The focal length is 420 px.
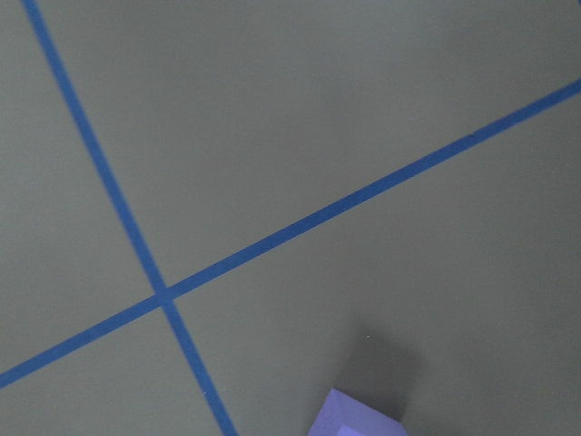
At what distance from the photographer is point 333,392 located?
1.015 feet

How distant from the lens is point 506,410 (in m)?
0.315

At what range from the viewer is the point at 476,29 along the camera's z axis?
1.058 ft

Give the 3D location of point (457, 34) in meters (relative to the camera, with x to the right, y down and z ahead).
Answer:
(0.128, -0.142, 0.322)

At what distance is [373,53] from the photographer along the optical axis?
320 mm

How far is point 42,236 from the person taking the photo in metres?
0.309

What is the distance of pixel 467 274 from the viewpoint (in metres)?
0.317

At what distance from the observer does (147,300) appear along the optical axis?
1.018 feet

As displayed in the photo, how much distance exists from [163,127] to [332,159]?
0.128m

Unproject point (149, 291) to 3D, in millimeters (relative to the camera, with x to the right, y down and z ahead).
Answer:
(-104, 53, 310)

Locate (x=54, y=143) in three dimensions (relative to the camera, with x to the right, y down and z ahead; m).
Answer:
(-0.174, -0.056, 0.312)

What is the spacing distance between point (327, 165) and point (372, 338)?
13.3 centimetres

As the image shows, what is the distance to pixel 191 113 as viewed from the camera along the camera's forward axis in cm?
31.4

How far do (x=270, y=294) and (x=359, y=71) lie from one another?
0.181 metres

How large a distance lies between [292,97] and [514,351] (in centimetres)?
25.4

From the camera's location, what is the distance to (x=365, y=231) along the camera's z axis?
12.43 inches

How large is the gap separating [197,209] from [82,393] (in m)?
0.159

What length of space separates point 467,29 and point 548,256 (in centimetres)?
18.4
